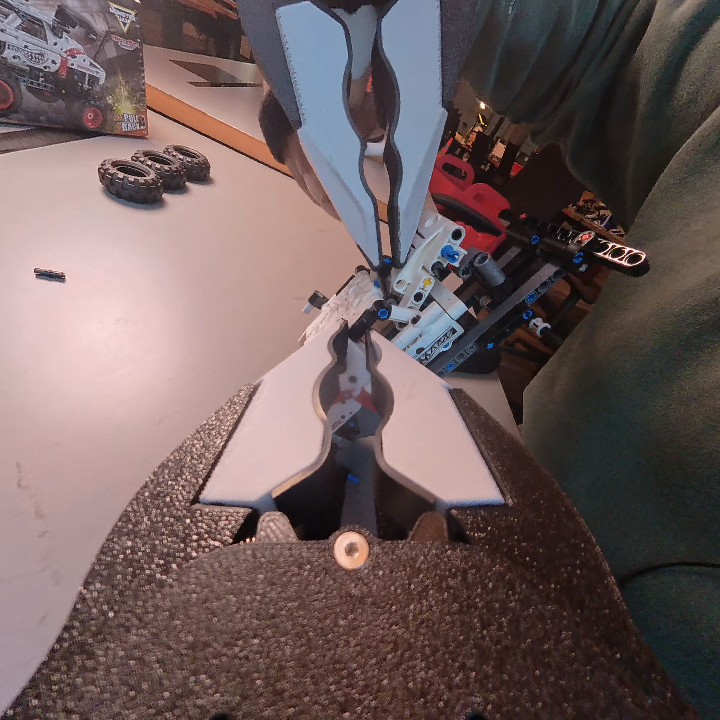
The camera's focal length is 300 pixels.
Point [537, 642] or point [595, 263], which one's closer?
Point [537, 642]

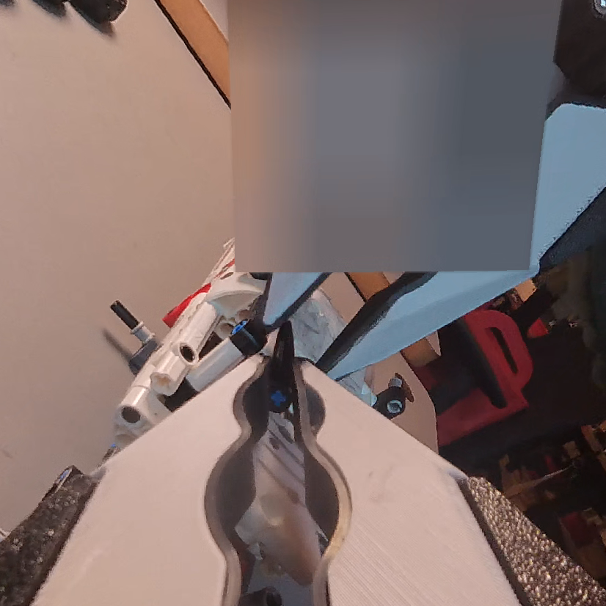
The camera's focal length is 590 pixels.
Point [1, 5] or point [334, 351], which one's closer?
Point [334, 351]

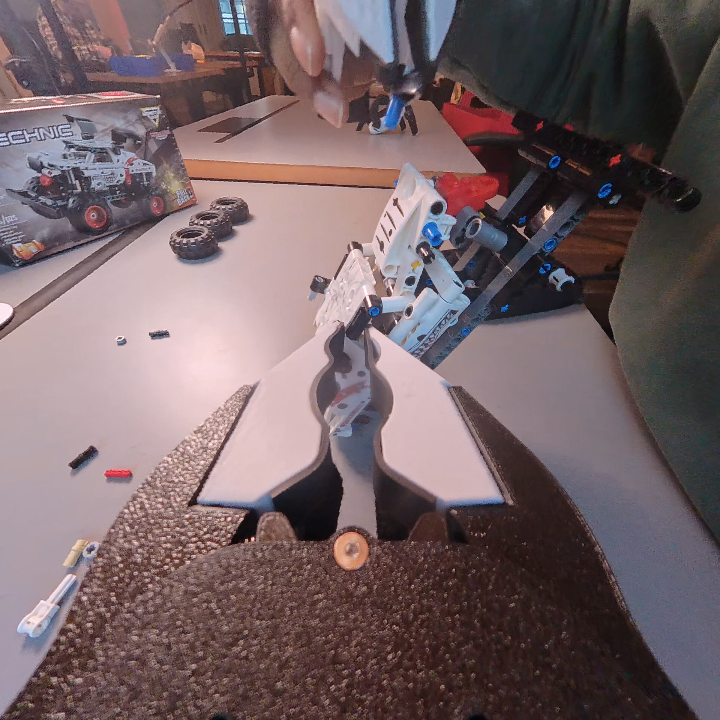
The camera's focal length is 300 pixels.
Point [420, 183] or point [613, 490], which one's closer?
Point [420, 183]

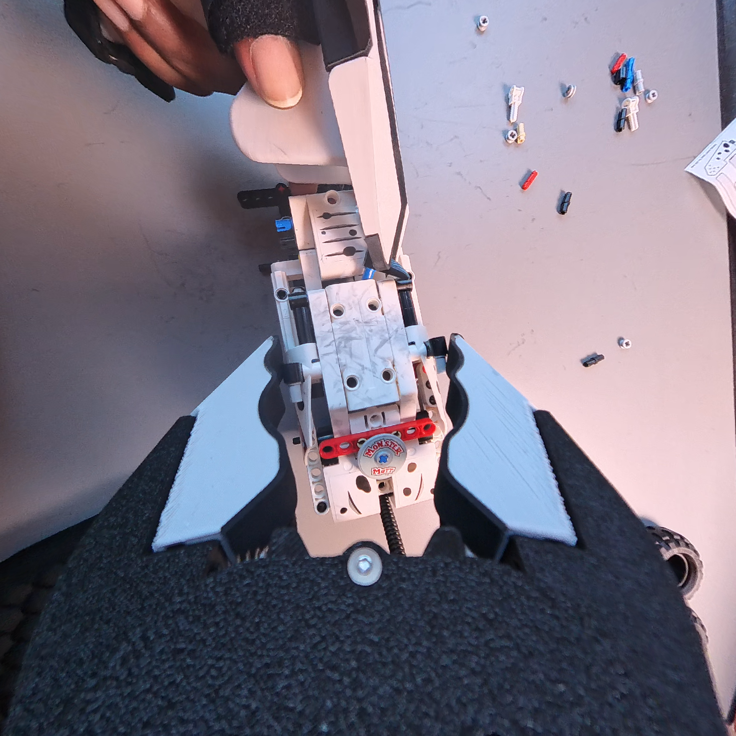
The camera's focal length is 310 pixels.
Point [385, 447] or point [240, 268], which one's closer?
Point [385, 447]

